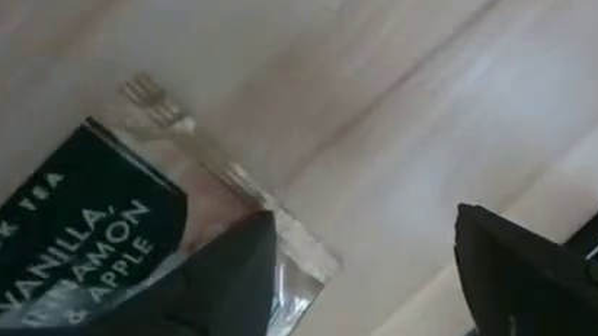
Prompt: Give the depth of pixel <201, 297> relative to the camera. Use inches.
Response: about 2.7 inches

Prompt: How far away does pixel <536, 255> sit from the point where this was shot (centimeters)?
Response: about 7.7 centimeters

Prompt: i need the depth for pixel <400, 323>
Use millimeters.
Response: about 157 millimeters

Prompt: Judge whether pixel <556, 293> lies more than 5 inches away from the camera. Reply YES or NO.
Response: NO

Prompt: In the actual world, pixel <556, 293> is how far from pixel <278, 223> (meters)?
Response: about 0.066 meters

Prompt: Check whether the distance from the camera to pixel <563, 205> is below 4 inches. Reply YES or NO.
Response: NO

